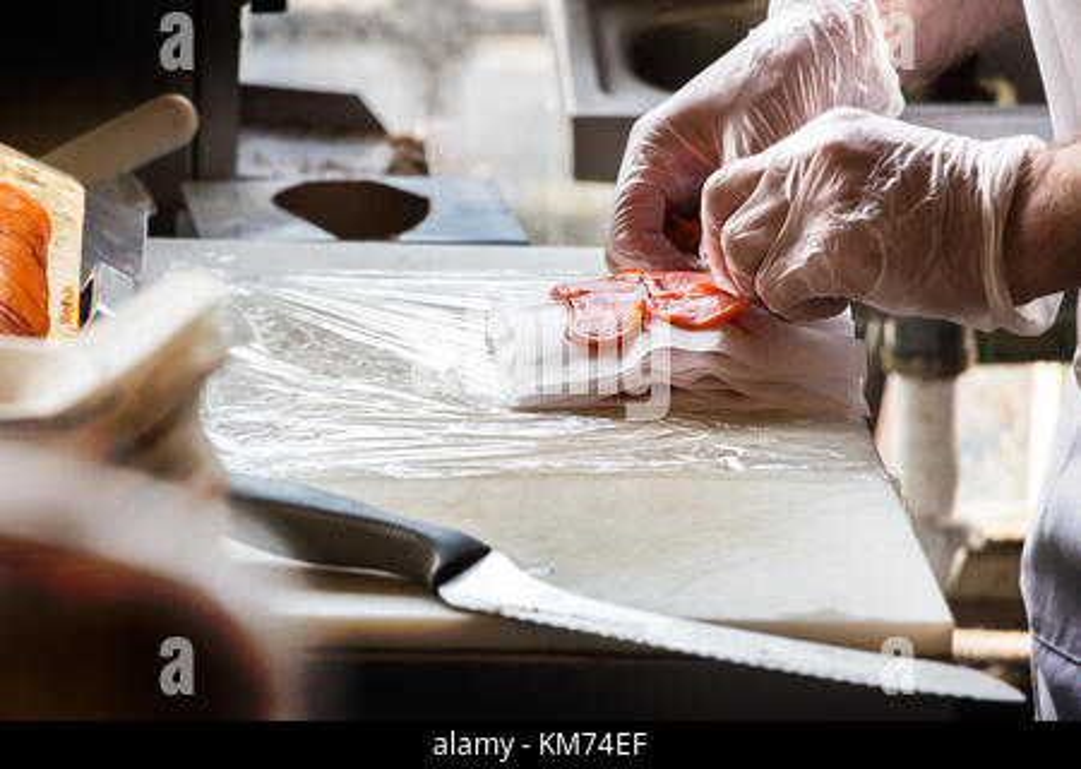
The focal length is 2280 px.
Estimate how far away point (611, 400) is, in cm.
119.2
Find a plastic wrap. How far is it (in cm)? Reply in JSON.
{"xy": [448, 390], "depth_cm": 121.1}
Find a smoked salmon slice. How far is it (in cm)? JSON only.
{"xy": [642, 303], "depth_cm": 122.1}
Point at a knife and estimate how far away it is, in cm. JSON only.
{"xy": [548, 606], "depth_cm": 95.9}
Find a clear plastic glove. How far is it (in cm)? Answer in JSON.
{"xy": [873, 222], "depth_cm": 114.2}
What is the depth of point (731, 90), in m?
1.326
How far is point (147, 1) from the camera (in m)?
1.559
